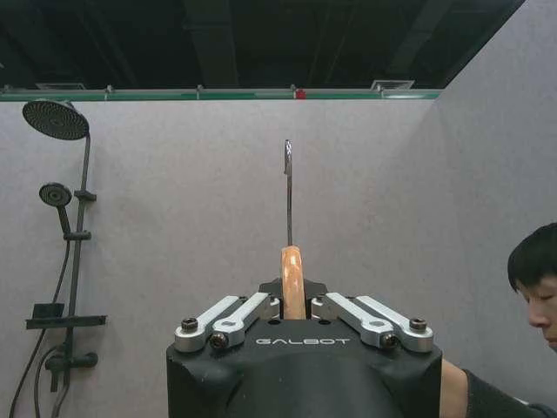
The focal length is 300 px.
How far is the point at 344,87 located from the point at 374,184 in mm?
3089

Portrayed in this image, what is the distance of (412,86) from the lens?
164.73 inches

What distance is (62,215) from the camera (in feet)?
3.95

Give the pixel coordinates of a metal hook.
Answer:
(287, 186)

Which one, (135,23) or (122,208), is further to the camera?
(135,23)

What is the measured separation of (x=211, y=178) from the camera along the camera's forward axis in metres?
1.40

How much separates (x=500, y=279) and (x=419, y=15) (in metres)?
2.94

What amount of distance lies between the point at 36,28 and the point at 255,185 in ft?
9.69

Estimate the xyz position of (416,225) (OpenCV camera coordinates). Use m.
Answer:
(0.659, 0.138, 1.426)

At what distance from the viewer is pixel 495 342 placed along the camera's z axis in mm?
1241

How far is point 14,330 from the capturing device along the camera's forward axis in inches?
46.00

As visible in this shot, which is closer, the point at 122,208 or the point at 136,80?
the point at 122,208

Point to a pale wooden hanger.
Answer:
(293, 277)

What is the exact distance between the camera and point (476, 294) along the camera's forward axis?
134.3 cm

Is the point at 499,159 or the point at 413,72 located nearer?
the point at 499,159

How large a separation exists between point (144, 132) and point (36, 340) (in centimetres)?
96.0

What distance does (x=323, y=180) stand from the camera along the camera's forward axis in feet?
4.75

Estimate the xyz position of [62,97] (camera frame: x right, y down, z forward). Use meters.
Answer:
(-1.830, -0.840, 2.532)

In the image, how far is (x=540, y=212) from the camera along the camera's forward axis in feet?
3.45
